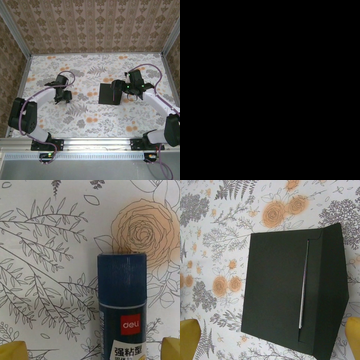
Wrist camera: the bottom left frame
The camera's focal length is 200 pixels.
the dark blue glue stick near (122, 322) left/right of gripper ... Right
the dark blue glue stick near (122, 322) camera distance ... 9.7cm
